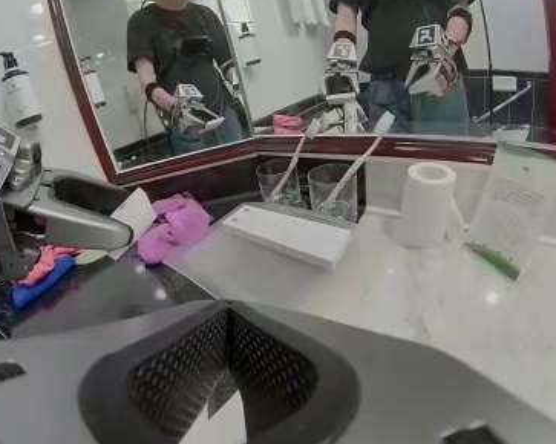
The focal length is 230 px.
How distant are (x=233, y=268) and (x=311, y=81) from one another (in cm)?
130.4

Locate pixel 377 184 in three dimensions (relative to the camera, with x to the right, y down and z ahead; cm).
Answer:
(17.0, -5.9, 38.6)

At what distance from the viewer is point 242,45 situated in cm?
69.5

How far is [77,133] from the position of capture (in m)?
0.385

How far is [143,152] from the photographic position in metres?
0.471

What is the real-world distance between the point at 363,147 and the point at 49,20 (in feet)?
2.388

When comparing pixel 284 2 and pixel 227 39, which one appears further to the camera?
pixel 284 2

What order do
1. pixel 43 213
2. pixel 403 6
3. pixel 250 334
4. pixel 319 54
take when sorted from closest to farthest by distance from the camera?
pixel 250 334 → pixel 43 213 → pixel 403 6 → pixel 319 54

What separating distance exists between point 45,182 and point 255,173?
41.7 centimetres

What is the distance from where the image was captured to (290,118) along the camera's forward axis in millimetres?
1017

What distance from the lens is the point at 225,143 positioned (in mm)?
482

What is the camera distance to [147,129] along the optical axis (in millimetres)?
451

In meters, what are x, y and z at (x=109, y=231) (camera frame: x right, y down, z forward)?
(-0.142, 0.013, 0.165)

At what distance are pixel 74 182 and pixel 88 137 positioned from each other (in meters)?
0.347

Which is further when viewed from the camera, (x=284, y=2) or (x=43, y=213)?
(x=284, y=2)

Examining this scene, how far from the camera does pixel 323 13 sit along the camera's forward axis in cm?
106.3

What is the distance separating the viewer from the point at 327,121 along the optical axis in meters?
0.404
